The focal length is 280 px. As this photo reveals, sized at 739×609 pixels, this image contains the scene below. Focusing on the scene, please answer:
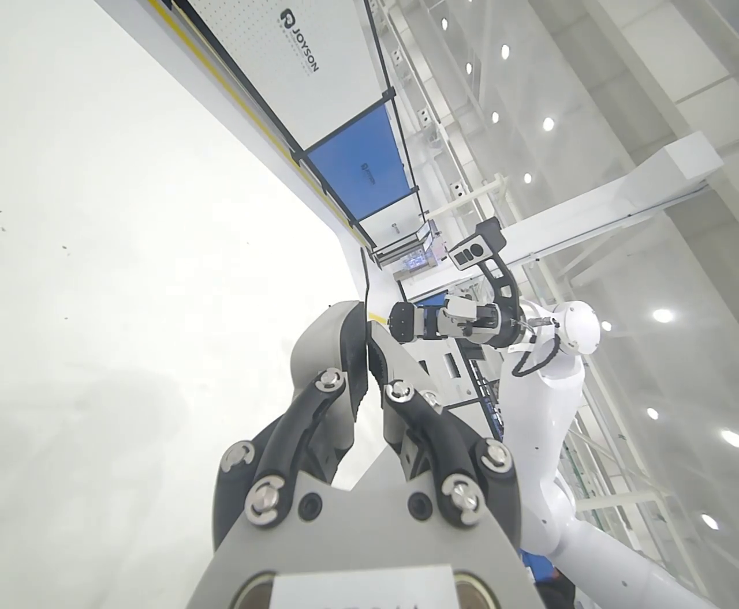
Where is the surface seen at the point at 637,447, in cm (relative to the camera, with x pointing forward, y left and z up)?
(359.5, -392.2, -181.4)

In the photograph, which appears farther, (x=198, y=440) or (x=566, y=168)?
(x=566, y=168)

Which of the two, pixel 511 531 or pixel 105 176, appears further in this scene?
pixel 105 176

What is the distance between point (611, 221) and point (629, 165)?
57.5cm

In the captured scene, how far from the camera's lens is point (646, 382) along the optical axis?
3217 mm

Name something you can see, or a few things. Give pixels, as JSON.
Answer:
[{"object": "zip tie", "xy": [365, 278]}]

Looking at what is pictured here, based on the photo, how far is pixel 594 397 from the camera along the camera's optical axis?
156.50 inches

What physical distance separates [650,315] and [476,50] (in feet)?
14.249

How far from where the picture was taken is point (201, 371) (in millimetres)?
232

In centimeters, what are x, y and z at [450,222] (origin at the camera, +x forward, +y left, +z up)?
(468.7, -155.5, 175.7)

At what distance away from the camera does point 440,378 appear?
1052 millimetres

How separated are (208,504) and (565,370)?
17.64 inches

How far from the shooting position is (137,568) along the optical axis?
0.141 m

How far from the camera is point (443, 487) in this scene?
0.063 meters

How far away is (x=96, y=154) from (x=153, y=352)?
171 mm

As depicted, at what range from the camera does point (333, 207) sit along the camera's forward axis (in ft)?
10.198

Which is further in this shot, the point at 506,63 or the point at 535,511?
the point at 506,63

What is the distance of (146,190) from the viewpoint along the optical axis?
0.242 metres
